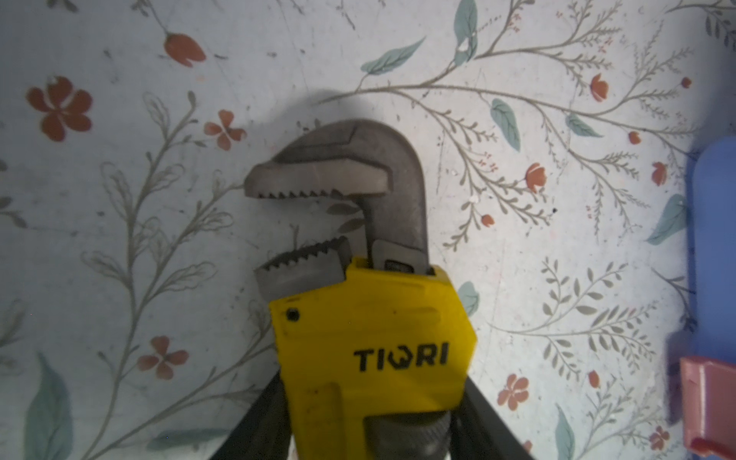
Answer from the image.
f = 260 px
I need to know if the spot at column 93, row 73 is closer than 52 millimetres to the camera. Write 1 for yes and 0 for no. 0
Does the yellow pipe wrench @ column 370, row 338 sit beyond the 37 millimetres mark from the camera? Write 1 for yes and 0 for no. 1
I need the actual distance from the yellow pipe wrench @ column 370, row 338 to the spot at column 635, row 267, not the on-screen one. 152 millimetres
